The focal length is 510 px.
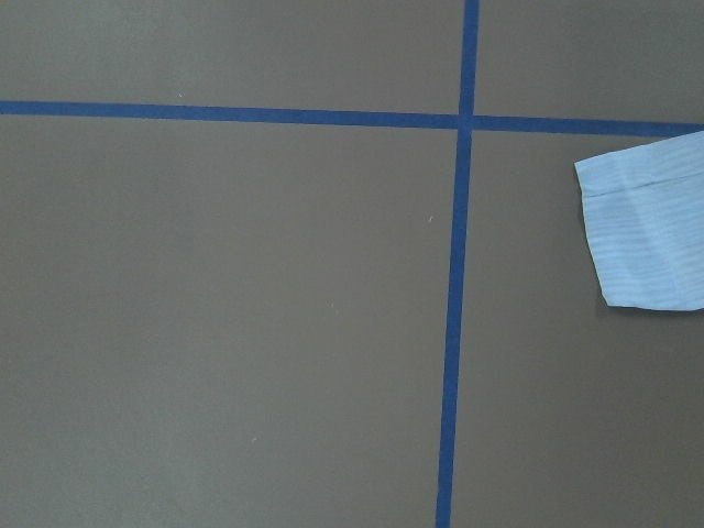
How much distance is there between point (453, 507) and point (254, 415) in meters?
0.15

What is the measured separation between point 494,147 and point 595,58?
88 millimetres

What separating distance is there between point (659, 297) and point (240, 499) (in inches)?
12.42

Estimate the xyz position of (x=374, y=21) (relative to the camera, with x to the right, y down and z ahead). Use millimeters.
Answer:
(15, -168, 350)

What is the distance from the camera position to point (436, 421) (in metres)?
0.35

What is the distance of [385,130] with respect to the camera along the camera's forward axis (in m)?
0.35

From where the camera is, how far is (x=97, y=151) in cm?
36.6

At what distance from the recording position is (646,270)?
335 mm

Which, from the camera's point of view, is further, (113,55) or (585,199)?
(113,55)

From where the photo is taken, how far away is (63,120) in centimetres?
36.8

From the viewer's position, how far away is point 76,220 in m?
0.37

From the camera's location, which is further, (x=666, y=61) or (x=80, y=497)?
(x=80, y=497)

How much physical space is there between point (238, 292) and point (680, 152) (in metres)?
0.31

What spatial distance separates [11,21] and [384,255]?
1.055ft

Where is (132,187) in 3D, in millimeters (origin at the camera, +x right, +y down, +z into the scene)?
(-157, -57, 364)

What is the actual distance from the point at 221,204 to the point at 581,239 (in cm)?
24.6

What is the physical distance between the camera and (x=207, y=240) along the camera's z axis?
0.36 meters

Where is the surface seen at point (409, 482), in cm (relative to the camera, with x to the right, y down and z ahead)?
(3.9, 14.8, 35.1)

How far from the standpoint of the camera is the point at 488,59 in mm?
345

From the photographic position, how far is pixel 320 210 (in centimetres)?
35.4
